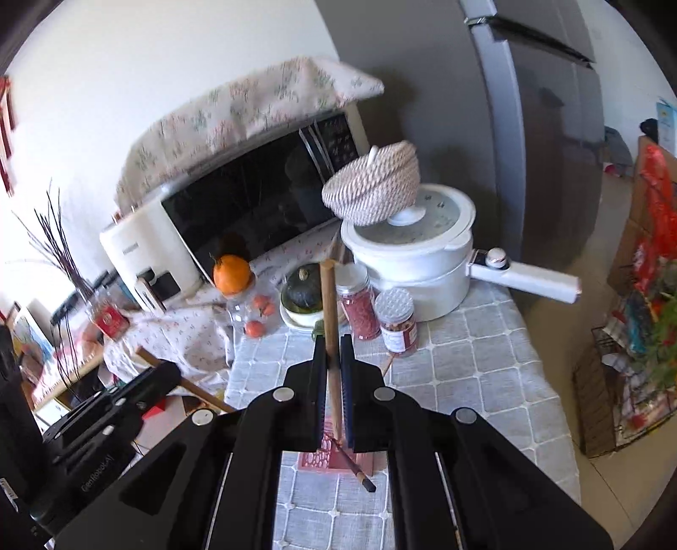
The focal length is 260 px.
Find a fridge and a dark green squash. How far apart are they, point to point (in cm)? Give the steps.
Fridge: pixel (492, 86), depth ≈ 30.0 cm
Dark green squash: pixel (301, 289), depth ≈ 50.8 cm
Difference in the image plane ≈ 49.7 cm
Depth difference = 50.8 - 30.0 = 20.8 cm
Total distance = √(difference in the image plane² + depth difference²) = √(49.7² + 20.8²) = 53.9 cm
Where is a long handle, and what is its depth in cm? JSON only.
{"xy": [330, 336], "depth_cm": 12.4}
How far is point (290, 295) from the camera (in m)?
0.520
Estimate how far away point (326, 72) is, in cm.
41.2
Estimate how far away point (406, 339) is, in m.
0.394
